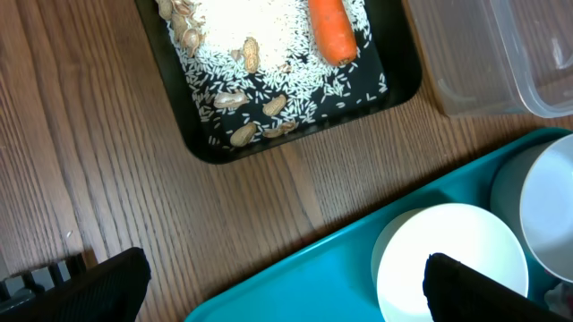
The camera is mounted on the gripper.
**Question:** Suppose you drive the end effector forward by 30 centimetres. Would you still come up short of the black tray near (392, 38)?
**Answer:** no

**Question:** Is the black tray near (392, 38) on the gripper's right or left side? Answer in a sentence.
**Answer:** In the photo, the black tray near (392, 38) is found to the right of the gripper.

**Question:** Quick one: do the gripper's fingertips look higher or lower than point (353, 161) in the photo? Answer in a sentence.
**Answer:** The gripper's fingertips are lower in the photo.

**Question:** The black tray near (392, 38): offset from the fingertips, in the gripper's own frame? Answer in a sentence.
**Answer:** In the tool frame, the offset from the fingertips to the black tray near (392, 38) is 8.7 centimetres to the right, 5.8 centimetres up and 18.9 centimetres forward.

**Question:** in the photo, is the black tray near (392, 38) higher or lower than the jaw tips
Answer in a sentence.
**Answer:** In the photo, the black tray near (392, 38) appears higher than the jaw tips.

